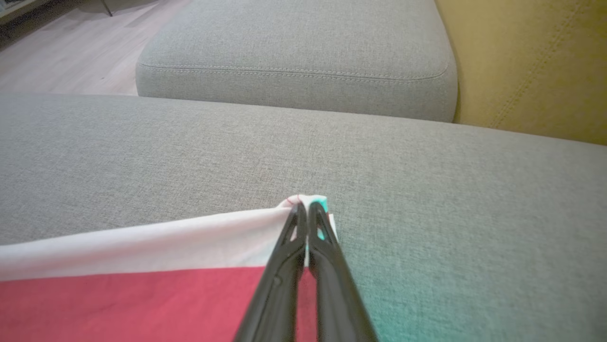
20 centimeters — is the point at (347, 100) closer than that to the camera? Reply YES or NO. NO
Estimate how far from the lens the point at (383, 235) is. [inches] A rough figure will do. 5
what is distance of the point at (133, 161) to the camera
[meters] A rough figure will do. 0.19
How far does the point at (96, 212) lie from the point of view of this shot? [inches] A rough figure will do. 6
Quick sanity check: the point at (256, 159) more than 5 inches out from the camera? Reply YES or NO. YES
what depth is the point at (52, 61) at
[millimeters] 1199
